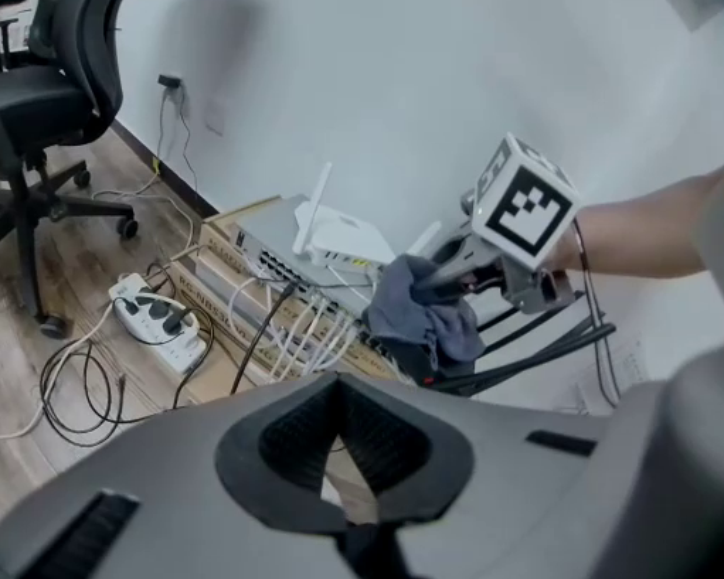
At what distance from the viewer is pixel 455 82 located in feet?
0.913

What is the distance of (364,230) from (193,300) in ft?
1.207

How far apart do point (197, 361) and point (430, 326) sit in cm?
40.4

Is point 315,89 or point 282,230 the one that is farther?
point 315,89

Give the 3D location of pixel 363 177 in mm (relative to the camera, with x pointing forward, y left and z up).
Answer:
(437, -7, 248)

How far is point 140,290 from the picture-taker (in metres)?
0.295

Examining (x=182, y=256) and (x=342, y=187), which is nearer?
(x=182, y=256)

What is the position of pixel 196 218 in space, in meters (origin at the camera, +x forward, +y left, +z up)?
(0.625, 0.611, 0.255)

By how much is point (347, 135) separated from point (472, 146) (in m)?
0.256

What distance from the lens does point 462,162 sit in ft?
1.191

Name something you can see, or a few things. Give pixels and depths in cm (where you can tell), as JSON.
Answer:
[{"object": "router", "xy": [346, 244], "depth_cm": 31.6}, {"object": "black office chair", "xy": [17, 89]}, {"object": "cloth", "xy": [421, 316], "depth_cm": 23.5}]

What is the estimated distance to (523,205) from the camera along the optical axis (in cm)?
13.0

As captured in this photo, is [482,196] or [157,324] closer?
[482,196]

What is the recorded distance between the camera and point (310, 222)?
0.257 meters

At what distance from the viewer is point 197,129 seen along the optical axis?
44.5 cm

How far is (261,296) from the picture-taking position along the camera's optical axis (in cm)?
32.7

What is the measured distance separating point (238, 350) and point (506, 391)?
677 millimetres

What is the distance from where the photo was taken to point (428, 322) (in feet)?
0.779
